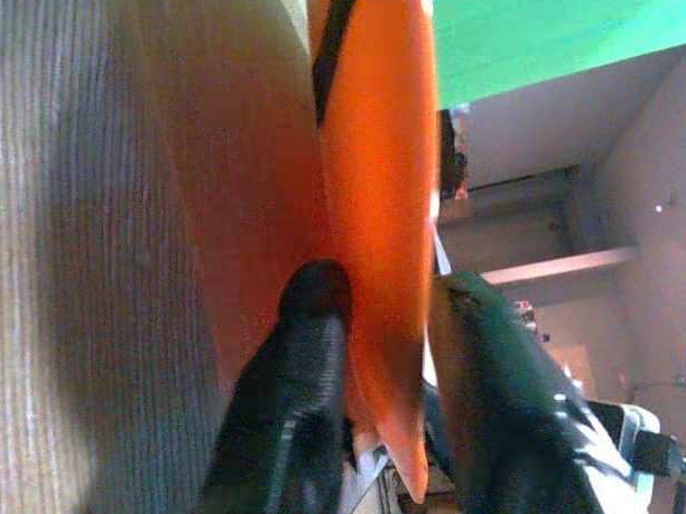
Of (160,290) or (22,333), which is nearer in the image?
(22,333)

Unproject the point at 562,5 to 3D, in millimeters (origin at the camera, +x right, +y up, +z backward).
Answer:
(228, 262, -465)

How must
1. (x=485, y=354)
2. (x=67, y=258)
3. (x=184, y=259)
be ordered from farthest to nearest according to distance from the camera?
1. (x=184, y=259)
2. (x=67, y=258)
3. (x=485, y=354)

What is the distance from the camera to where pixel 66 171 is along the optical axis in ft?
0.292

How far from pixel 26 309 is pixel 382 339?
0.210 ft

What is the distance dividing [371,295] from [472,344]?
27 mm

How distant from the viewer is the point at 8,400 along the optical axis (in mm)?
73

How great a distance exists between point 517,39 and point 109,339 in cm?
55.6

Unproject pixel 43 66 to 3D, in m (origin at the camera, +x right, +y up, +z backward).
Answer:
(-0.058, 0.037, -0.089)

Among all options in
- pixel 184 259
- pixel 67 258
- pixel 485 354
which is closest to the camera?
pixel 485 354

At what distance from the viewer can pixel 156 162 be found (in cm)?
10.7

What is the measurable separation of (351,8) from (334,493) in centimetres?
7.8

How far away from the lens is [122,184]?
99 mm

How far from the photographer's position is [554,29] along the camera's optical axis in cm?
50.4

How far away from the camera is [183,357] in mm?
103

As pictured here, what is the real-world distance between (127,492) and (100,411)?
0.016 meters

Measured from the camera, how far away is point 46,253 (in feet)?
0.273

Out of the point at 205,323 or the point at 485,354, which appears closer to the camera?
the point at 485,354

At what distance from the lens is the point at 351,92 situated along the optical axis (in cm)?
8.5

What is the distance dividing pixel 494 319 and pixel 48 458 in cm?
7.7

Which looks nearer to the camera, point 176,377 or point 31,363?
point 31,363

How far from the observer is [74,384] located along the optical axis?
8.3cm

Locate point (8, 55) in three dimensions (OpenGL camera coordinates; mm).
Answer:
(-61, 37, -84)
